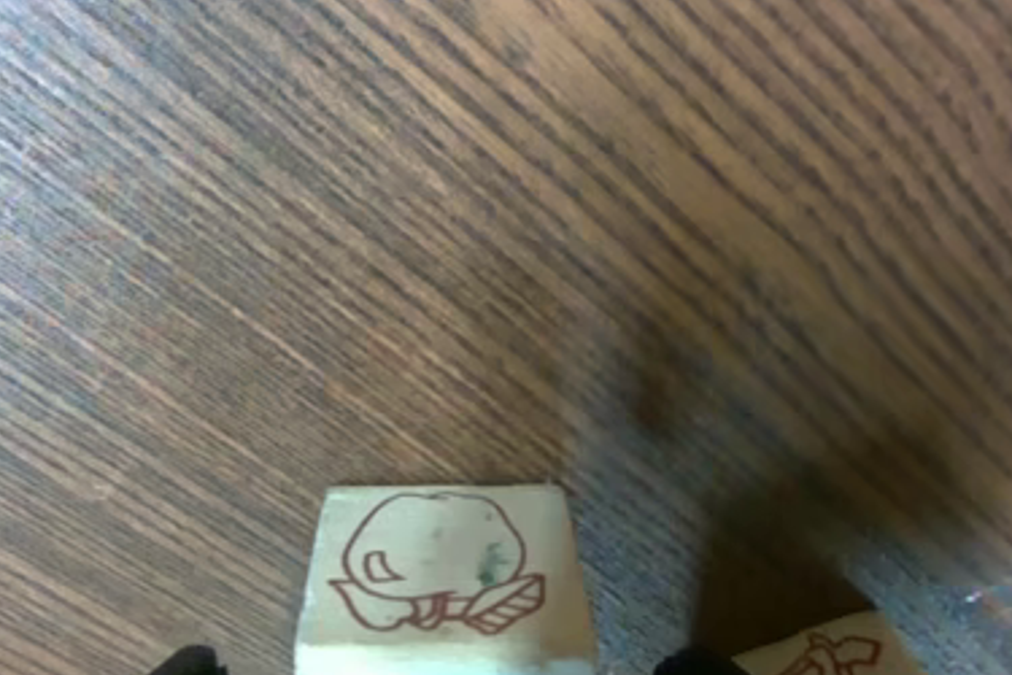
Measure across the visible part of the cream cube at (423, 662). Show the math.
True size ≈ 3.0 cm
Edge pixels: (295, 662), (592, 662)
Apparent size = 592 - 295 = 297 px
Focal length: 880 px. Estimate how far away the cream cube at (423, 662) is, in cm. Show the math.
Depth = focal length × true size / apparent size = 880 × 3.0 / 297 = 8.9 cm
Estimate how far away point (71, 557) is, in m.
0.117
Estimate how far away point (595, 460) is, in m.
0.111
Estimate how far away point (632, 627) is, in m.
0.123
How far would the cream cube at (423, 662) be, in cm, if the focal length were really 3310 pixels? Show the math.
Depth = focal length × true size / apparent size = 3310 × 3.0 / 297 = 33.4 cm
